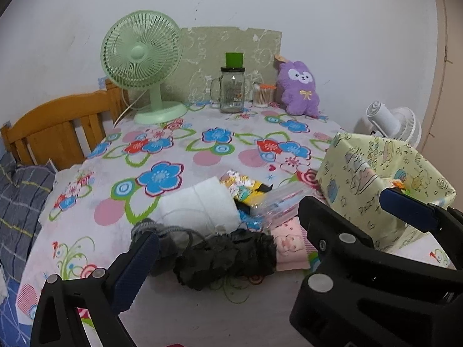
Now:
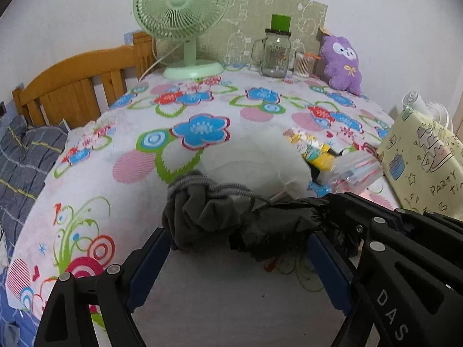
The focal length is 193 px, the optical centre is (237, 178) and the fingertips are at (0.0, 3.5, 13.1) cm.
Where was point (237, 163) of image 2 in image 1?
[180, 211]
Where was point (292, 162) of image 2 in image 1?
[222, 207]
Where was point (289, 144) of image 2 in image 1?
[222, 189]
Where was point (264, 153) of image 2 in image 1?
[201, 201]
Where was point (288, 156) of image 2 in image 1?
[219, 201]
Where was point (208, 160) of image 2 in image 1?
[162, 206]
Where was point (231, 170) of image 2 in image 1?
[175, 216]
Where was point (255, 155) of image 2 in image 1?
[193, 203]
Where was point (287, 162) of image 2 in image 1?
[218, 207]
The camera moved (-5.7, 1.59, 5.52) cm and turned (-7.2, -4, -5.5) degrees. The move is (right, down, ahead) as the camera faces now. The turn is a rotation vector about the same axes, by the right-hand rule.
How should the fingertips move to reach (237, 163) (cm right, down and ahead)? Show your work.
In image 1: (180, 211)
Lens distortion: too large to triangulate
Estimated depth ≈ 17.3 cm
Right of the camera = (x − centre x) × depth ÷ focal length = (237 − 237) × 17.3 ÷ 193 = 0.0 cm
Down from the camera = (y − centre y) × depth ÷ focal length = (163 − 178) × 17.3 ÷ 193 = -1.3 cm
Offset = (right, down, depth) − fingertips = (0.0, -1.3, 17.3) − (0.0, 3.5, 13.1) = (0.0, -4.8, 4.2) cm
Between the fingers? no
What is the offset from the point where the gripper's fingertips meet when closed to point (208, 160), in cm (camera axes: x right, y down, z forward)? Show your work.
In image 1: (162, 206)
Lens distortion: too large to triangulate
Estimated depth ≈ 18.6 cm
Right of the camera = (x − centre x) × depth ÷ focal length = (208 − 237) × 18.6 ÷ 193 = -2.8 cm
Down from the camera = (y − centre y) × depth ÷ focal length = (160 − 178) × 18.6 ÷ 193 = -1.7 cm
Offset = (right, down, depth) − fingertips = (-2.8, -1.7, 18.6) − (0.0, 3.5, 13.1) = (-2.8, -5.2, 5.5) cm
Between the fingers? no
